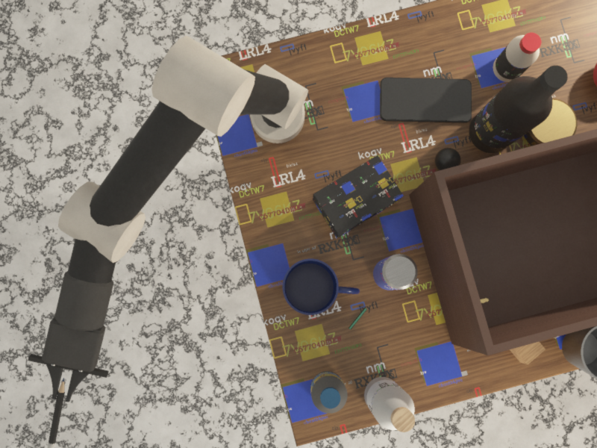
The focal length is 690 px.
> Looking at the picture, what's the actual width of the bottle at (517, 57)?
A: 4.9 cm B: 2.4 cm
A
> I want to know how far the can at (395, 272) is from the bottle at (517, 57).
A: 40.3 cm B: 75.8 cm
A
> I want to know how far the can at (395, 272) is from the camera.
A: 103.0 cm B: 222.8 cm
A
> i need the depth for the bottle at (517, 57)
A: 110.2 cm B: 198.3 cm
A
